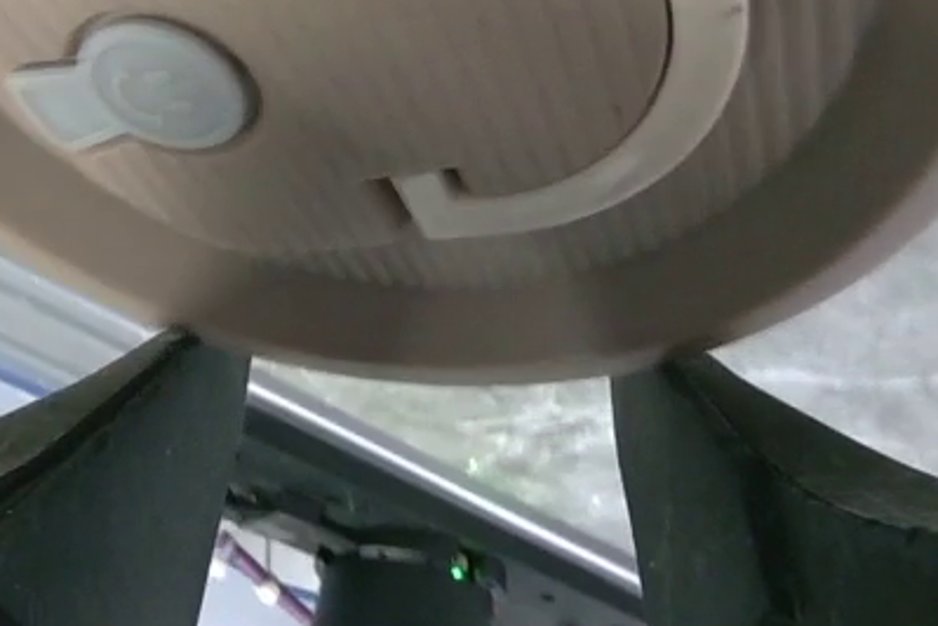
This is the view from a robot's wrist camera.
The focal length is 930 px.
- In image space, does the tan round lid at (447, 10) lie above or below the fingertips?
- above
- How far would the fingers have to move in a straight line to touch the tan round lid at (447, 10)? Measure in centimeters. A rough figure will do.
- 8 centimeters
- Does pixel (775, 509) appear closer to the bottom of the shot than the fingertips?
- yes
